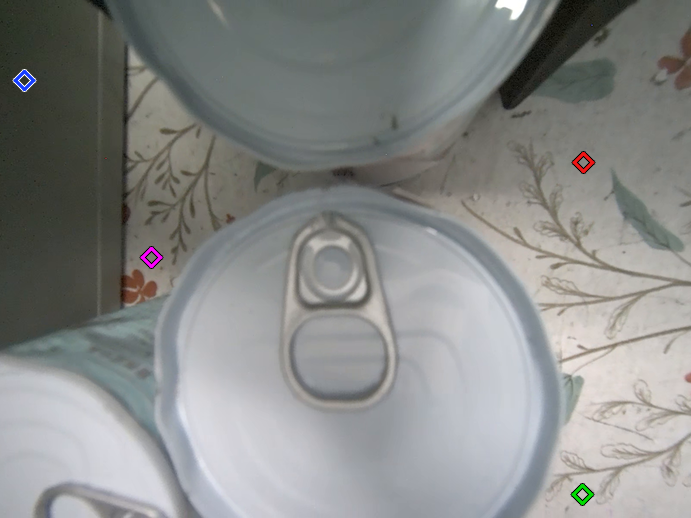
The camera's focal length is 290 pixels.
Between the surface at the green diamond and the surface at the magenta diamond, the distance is 195 millimeters.
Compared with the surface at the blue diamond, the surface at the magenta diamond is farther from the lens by 37 millimeters.
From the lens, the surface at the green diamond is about 109 millimeters away.
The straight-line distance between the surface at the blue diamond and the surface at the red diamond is 172 millimeters.
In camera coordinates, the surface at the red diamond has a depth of 93 millimeters.
